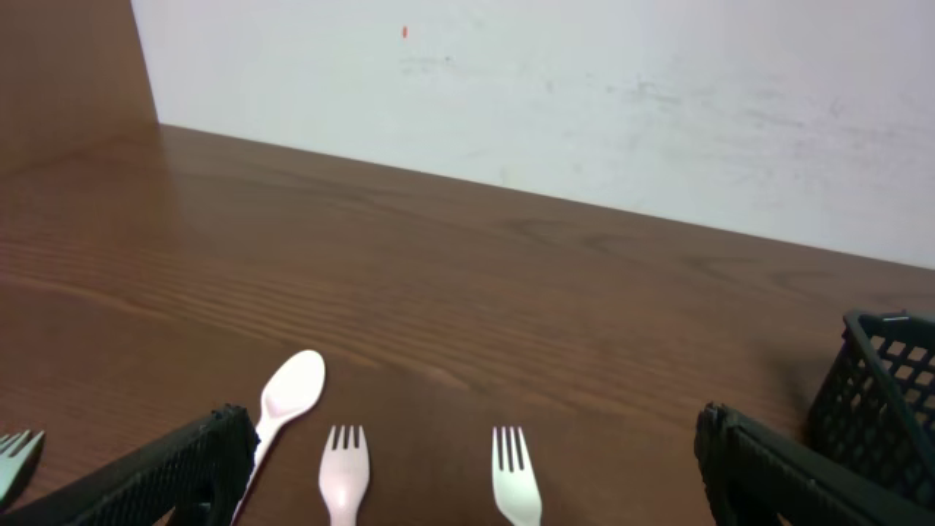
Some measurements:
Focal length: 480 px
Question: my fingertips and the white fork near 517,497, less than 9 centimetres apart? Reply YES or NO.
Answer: NO.

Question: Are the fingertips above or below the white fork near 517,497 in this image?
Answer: Above.

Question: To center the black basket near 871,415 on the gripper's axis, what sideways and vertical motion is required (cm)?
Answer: Right by 22.2 centimetres, down by 11.8 centimetres.

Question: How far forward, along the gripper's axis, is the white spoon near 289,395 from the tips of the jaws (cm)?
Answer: 15.6 centimetres.

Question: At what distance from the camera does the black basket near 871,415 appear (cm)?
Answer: 26.0 centimetres.

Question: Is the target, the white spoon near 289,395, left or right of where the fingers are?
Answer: Left.

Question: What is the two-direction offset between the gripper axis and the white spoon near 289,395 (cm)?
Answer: Left by 11.2 centimetres, down by 12.9 centimetres.

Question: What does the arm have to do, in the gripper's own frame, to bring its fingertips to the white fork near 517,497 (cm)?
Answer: Right by 2.6 centimetres, down by 15.4 centimetres, forward by 10.4 centimetres.

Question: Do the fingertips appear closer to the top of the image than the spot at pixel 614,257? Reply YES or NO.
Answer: NO.

